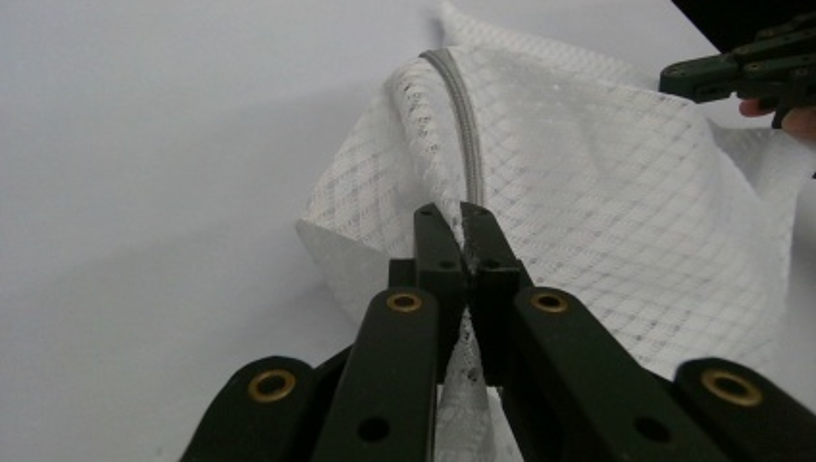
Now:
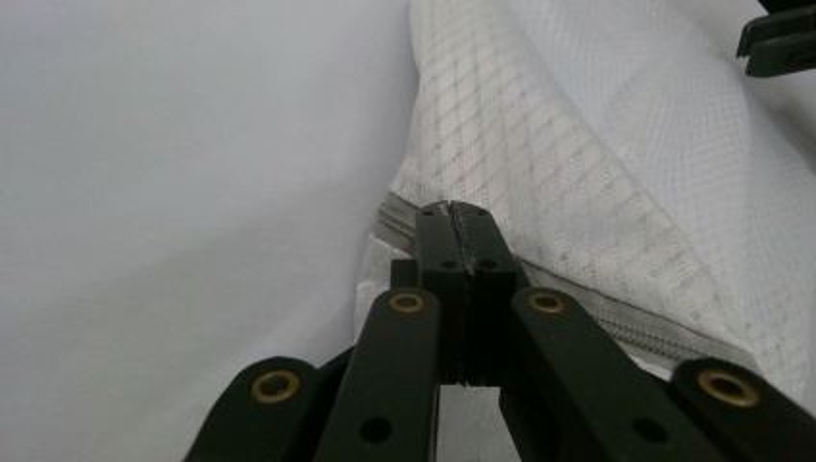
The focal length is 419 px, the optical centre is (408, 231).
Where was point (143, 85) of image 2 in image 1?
[296, 142]
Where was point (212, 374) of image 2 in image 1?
[328, 328]
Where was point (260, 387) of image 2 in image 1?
on the gripper
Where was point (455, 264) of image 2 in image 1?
on the gripper
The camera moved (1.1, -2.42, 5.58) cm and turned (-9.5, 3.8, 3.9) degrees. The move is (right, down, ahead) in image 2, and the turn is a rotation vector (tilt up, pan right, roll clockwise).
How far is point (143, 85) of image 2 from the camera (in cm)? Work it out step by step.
Same point in image 1: (296, 142)
Lens distortion: small
Without the rotation = (296, 142) rotated by (9.5, -3.8, -3.9) degrees = (250, 73)
Parallax in x = 250 - 143 = 107 px
Pixels from centre = 250 - 408 = -158 px
Depth = (focal length * move right - pixels from centre * move ahead) / parallax = (419 * 1.1 - (-158) * 5.58) / 107 = (460.9 - (-881.64)) / 107 = 1342.54 / 107 = 12.5 cm
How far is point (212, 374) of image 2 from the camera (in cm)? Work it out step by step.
Same point in image 1: (328, 328)
Lens distortion: small
Without the rotation = (328, 328) rotated by (9.5, -3.8, -3.9) degrees = (306, 264)
Parallax in y = 264 - 374 = -110 px
Pixels from centre = 264 - 231 = 33 px
Depth = (focal length * move down - pixels from centre * move ahead) / parallax = (419 * (-2.42) - 33 * 5.58) / (-110) = (-1013.98 - 184.14) / (-110) = -1198.12 / (-110) = 10.9 cm
